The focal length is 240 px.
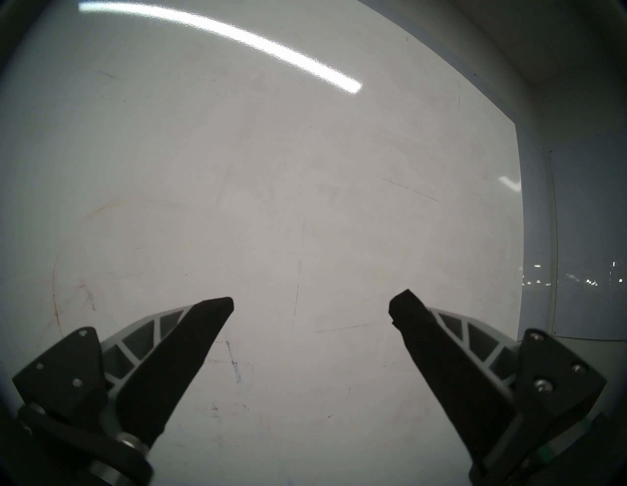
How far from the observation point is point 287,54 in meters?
0.260

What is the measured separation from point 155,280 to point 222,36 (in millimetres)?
266

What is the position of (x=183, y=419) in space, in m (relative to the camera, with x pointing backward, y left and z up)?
(-0.187, 0.115, -0.166)

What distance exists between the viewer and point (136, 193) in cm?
19.1

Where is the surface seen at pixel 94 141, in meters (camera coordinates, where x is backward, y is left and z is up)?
(-0.178, 0.192, 0.086)

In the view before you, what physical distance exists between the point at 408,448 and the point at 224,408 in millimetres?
272

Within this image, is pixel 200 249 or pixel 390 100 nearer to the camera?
pixel 200 249

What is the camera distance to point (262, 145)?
0.240 metres

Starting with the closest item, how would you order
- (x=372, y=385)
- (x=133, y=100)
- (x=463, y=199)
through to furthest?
(x=133, y=100) → (x=372, y=385) → (x=463, y=199)

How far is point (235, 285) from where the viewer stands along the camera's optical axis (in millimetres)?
218

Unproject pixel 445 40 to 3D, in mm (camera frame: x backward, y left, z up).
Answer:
(-911, -626, 914)

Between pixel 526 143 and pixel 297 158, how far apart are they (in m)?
1.567

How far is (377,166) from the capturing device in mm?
295

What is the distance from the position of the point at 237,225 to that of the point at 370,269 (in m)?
0.158

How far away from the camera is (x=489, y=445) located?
4.8 cm

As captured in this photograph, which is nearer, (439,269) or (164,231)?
(164,231)

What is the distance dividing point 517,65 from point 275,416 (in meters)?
2.150

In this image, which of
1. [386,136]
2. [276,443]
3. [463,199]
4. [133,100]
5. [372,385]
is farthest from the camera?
[463,199]

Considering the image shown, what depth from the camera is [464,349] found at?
0.214 ft

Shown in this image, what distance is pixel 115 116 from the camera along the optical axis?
0.612 feet

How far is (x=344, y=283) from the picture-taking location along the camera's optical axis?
0.263 meters

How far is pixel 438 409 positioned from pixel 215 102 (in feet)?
1.609

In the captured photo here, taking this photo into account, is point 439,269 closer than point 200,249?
No
